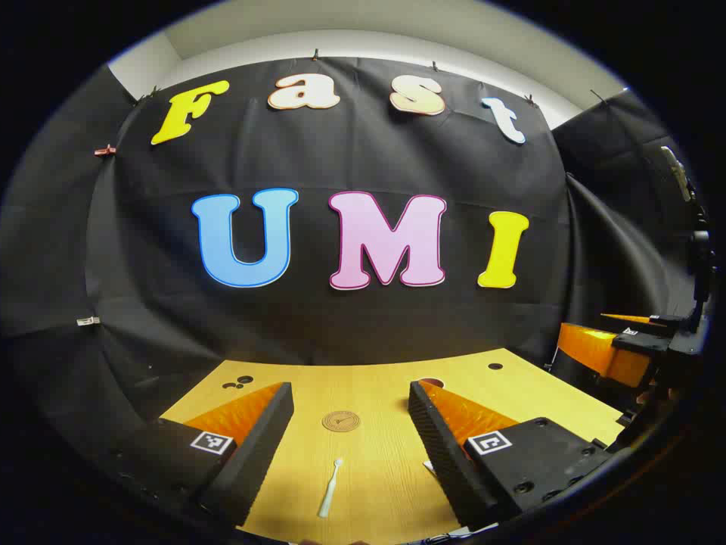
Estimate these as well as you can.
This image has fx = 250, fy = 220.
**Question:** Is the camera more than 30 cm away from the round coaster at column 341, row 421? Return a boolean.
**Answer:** true

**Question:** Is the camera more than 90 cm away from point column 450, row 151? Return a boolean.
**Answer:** false

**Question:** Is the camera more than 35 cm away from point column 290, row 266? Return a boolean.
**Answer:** true

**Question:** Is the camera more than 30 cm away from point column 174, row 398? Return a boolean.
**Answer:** true

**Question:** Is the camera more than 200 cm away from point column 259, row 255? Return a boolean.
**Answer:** false

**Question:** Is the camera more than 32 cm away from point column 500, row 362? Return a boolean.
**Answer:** true

